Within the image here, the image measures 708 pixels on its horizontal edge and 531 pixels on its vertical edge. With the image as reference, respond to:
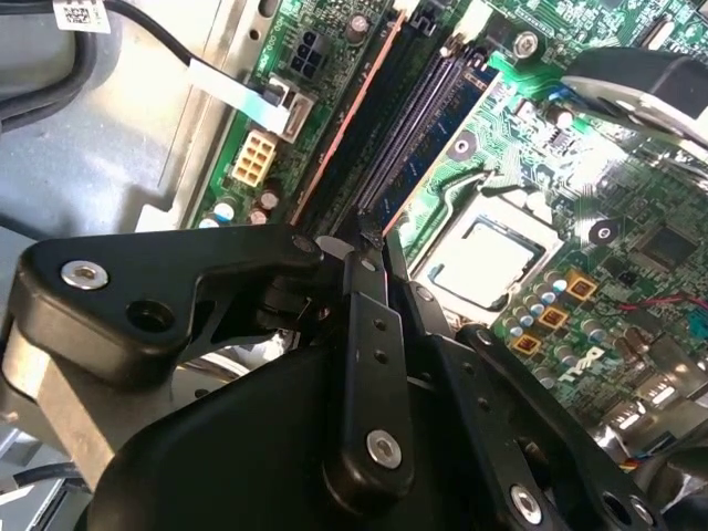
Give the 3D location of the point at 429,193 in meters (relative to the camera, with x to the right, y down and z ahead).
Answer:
(0.031, -0.029, 0.177)

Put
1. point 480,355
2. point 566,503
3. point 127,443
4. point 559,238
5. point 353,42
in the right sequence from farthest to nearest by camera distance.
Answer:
point 559,238
point 353,42
point 480,355
point 566,503
point 127,443

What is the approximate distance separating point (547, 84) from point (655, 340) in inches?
5.57

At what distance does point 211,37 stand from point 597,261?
0.605 feet

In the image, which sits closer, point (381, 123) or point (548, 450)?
point (548, 450)

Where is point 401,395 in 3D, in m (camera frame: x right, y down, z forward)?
(0.008, 0.023, 0.076)

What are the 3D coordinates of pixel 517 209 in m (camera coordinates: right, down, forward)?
(0.067, -0.022, 0.177)

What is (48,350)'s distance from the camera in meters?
0.07

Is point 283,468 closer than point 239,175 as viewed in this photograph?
Yes

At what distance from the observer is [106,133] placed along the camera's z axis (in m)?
0.18

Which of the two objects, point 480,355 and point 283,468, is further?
point 480,355

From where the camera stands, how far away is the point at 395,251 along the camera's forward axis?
0.15 m

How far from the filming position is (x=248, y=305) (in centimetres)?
10.4

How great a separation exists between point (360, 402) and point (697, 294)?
207mm

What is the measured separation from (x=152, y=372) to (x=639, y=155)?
18.6 centimetres

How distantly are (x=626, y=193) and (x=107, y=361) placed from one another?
19.1cm

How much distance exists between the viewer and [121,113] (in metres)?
0.18

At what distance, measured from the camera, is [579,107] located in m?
0.14

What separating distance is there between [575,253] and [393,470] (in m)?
0.16

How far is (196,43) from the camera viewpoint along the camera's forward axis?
0.542 feet

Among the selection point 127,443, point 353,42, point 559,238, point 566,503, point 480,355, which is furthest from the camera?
point 559,238

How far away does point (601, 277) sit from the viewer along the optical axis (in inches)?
7.74

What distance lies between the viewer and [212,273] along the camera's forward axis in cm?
8.6
